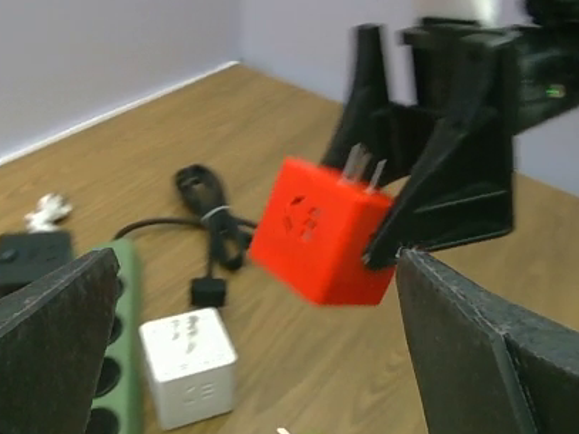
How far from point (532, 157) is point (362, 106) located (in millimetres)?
559

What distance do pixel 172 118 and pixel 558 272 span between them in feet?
1.78

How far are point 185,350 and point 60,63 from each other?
1.545ft

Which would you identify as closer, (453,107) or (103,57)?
(453,107)

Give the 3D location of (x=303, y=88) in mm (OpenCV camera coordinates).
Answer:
(24, -224, 966)

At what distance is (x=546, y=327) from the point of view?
0.09m

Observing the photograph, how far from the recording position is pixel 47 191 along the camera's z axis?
63.9 cm

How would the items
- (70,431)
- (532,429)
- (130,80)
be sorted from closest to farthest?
(532,429)
(70,431)
(130,80)

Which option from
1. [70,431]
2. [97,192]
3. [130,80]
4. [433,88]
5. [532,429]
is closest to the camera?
[532,429]

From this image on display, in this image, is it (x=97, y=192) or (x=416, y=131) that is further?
(x=97, y=192)

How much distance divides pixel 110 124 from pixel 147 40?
14.3 cm

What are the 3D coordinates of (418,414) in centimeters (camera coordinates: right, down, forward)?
(10.6, 16.1, 46.1)

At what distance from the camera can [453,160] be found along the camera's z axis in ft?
0.89

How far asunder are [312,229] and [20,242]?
280mm

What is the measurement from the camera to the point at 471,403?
0.10m

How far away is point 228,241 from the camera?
0.60 metres

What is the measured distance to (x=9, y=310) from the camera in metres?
0.10

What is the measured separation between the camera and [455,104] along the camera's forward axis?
264 mm

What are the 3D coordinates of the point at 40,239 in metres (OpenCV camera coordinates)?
(-0.202, 0.018, 0.447)

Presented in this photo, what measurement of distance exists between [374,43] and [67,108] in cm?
55.2

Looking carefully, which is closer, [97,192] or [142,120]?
[97,192]

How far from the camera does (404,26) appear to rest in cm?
81.1

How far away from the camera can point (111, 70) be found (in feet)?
2.56
